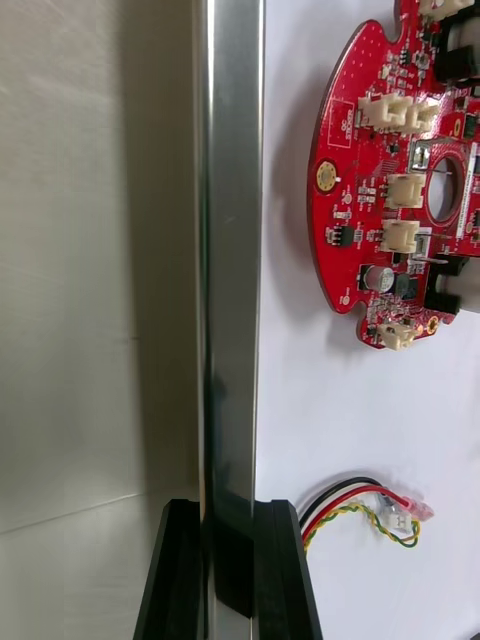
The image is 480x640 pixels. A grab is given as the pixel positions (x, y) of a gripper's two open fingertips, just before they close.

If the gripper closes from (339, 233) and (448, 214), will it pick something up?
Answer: Yes

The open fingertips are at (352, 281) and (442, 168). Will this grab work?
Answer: No

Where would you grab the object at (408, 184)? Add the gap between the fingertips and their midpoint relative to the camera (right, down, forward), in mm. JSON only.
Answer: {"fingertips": [[366, 216], [430, 211]], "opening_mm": 28, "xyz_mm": [51, -32, 118]}

